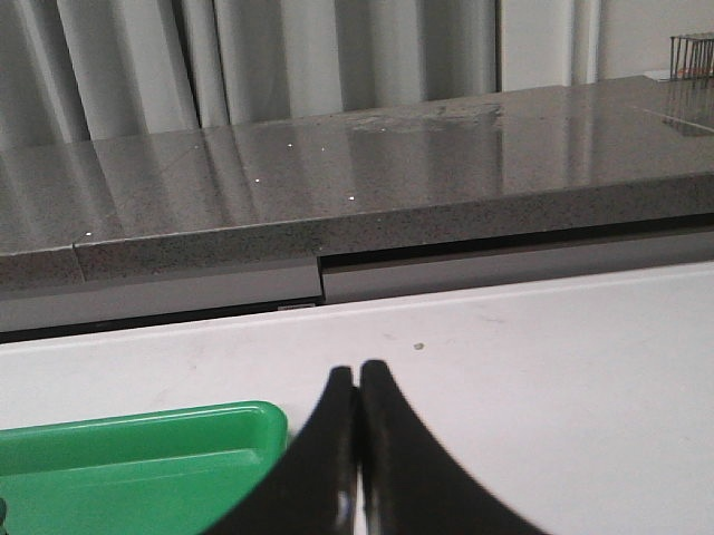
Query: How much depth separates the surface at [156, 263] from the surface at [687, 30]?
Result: approximately 50.8 cm
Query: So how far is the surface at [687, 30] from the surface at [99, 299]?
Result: approximately 110.9 cm
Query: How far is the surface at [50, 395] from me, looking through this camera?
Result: approximately 47.6 cm
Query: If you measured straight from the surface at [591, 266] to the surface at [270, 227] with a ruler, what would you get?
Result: approximately 32.5 cm
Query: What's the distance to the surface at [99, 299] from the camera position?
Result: approximately 56.3 cm
